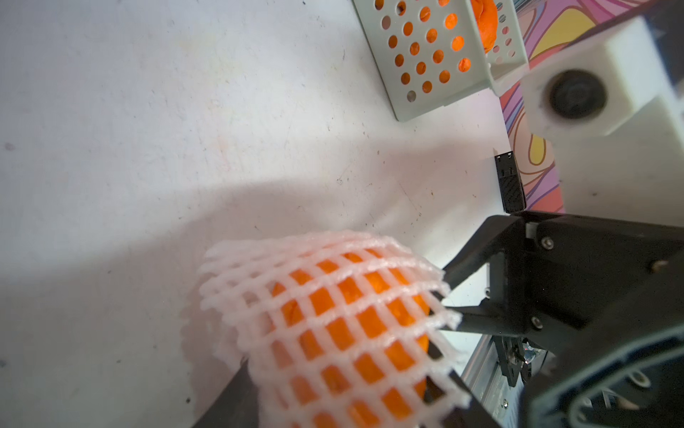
Input: I want the depth gap: how far behind the spot at (x=86, y=179) is the spot at (x=242, y=194)?
Output: 0.03 m.
Input: What's the distance from my viewpoint to the spot at (x=575, y=395)?
Output: 0.07 m.
Input: How far is the spot at (x=507, y=414) from me, looking through this camera?
Output: 0.30 m.
Input: Between the spot at (x=101, y=26) and the spot at (x=86, y=179), what's the distance?
Output: 0.06 m.
Input: Is the spot at (x=235, y=28) less than 0.087 m out from the lens?
Output: No.
Input: Under 0.04 m from the camera, the spot at (x=101, y=26)?
Output: No.
Input: Length of the straight line joining the spot at (x=235, y=28) and the spot at (x=575, y=395)?
Output: 0.20 m.
